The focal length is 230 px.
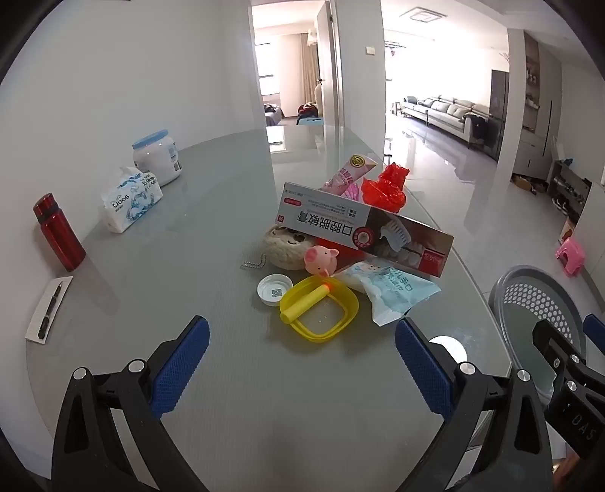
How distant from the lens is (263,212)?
0.409 meters

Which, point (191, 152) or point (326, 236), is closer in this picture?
point (326, 236)

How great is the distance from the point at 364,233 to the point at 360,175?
0.084m

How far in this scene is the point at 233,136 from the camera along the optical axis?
956 mm

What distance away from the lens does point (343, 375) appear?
0.630ft

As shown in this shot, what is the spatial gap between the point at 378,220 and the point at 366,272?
0.062 meters

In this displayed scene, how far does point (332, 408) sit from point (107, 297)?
37.2 centimetres

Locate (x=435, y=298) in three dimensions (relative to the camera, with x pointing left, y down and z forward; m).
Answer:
(-0.157, 0.054, 0.241)

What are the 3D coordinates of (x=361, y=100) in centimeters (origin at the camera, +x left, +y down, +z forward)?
(-56.1, -145.2, 181.2)

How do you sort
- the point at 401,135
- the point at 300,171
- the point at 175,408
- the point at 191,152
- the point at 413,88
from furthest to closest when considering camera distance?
1. the point at 413,88
2. the point at 401,135
3. the point at 191,152
4. the point at 300,171
5. the point at 175,408

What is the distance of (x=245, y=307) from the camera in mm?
259

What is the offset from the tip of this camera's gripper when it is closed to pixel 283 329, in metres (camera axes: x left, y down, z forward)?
(0.020, 0.044, 0.104)

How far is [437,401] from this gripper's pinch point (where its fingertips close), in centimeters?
8.7

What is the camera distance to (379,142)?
212.3 centimetres

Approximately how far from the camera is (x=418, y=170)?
232.2 cm

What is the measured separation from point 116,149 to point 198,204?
0.527 meters

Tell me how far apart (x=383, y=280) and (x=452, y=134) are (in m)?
5.450

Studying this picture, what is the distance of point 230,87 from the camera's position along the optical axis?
159.9 cm

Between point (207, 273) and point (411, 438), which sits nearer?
point (411, 438)

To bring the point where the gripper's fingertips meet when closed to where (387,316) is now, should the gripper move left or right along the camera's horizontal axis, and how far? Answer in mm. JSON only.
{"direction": "right", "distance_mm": 75}

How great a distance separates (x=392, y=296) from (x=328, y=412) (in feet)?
0.393

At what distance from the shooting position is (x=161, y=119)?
33.35 inches

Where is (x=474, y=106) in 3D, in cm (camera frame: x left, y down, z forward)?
(-349.3, -298.3, 301.6)

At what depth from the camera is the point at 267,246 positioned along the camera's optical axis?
0.905ft

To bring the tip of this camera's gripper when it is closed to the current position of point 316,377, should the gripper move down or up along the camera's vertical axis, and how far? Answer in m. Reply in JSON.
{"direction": "down", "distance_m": 0.080}

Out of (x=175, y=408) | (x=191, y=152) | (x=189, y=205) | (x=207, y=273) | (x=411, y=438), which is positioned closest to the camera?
(x=411, y=438)
